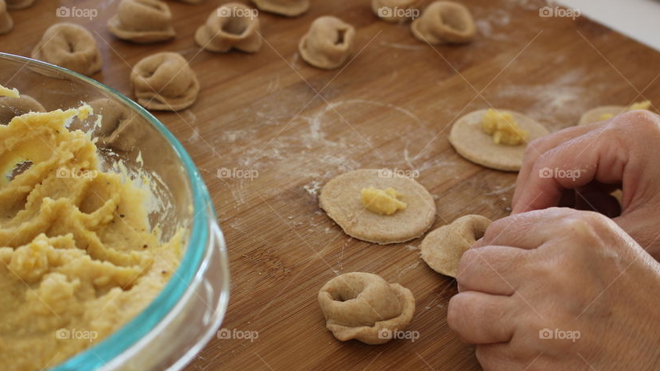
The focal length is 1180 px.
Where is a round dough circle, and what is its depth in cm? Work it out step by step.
Location: (373, 222)
Endpoints: (319, 195), (434, 217)
Span in pixels = √((434 − 319)² + (217 − 195)²) = 117 px
True span ≈ 6.3 cm
Depth = focal length × true span ÷ span in pixels = 1180 × 6.3 ÷ 117 = 63.5 cm
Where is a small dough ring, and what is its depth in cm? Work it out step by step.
Location: (365, 307)
Endpoints: (319, 302), (413, 313)
Span in pixels = √((413 − 319)² + (313 − 302)²) = 95 px
True span ≈ 4.6 cm
Depth = focal length × true span ÷ span in pixels = 1180 × 4.6 ÷ 95 = 57.1 cm
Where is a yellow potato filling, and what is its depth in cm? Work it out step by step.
Location: (502, 128)
Endpoints: (484, 115), (523, 141)
Span in pixels = √((523 − 484)² + (141 − 115)²) = 47 px
True span ≈ 2.8 cm
Depth = focal length × true span ÷ span in pixels = 1180 × 2.8 ÷ 47 = 70.3 cm
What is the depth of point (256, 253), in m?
0.608
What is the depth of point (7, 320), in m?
0.490
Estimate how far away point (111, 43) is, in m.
0.741
